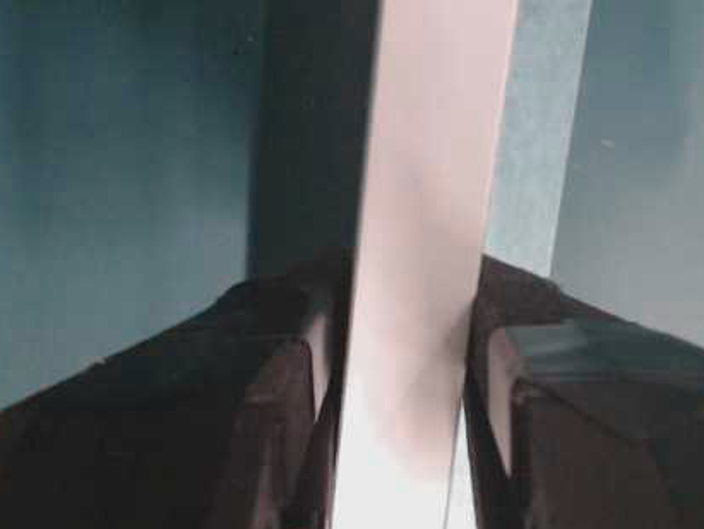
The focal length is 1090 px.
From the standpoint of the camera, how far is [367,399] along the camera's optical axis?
0.446 ft

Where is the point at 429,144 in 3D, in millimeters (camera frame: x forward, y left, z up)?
(126, -9, 14)

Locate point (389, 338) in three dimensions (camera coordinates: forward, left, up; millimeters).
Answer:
(134, -5, -9)

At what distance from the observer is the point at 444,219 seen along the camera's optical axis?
0.129 m

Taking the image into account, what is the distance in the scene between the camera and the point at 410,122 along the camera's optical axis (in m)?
0.125

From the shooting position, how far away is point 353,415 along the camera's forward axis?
13.6 centimetres

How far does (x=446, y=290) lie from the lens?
5.19 inches

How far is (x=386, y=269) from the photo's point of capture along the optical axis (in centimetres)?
13.1

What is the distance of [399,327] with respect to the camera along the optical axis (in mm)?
133

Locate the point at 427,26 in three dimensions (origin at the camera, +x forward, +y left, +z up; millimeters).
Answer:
(122, -8, 27)

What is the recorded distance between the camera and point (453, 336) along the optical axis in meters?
0.134

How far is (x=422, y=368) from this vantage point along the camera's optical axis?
135 mm
